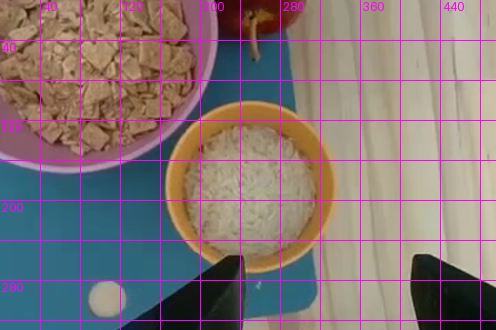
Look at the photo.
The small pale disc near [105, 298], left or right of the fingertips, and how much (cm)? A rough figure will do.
left: 13
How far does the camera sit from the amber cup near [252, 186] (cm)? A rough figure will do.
23
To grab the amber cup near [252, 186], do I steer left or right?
left
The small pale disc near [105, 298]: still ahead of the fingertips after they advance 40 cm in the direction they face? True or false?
False
